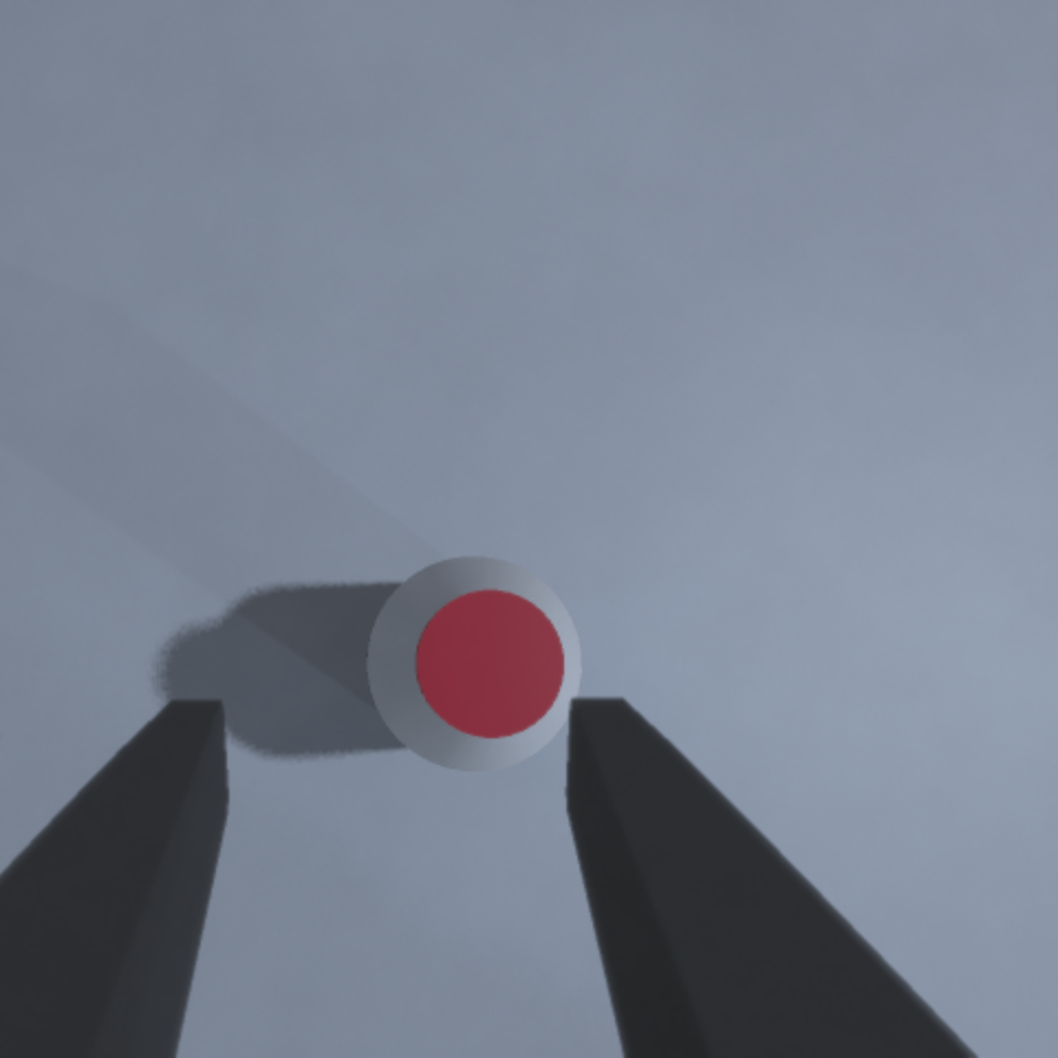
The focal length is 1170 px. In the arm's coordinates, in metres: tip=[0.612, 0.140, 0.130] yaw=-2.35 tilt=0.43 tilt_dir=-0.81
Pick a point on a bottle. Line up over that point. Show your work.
Bottle: at (474, 664)
Spot straight below the gripper: (384, 702)
Gap right in the image ≈ 0.018 m
Gap up in the image ≈ 0.009 m
Image right, in the arm's axes = (cos(yaw), sin(yaw)) = (cos(-2.35), sin(-2.35)) = (-0.703, -0.711)
Image up, in the arm's axes = (-sin(yaw), cos(yaw)) = (0.711, -0.703)
Move = gap right * image right + gap up * image up = 0.018 * (-0.703, -0.711) + 0.009 * (0.711, -0.703) = (-0.006, -0.019) m
New position = tip + move = (0.612, 0.140) + (-0.006, -0.019) = (0.606, 0.121) m
Length of the move = sqrt((-0.006)^2 + (-0.019)^2) = 0.01992 m
Lined up already (within 0.02 m)? 0.01992 < 0.02, so yes
